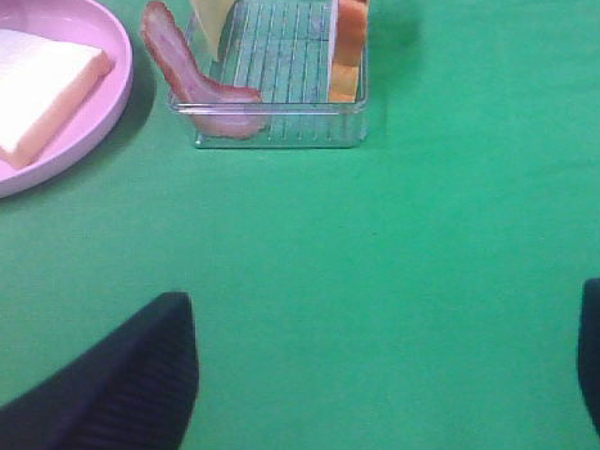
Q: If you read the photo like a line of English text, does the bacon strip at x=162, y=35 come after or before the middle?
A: before
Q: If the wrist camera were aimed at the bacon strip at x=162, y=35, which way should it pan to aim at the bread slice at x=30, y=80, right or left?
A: left
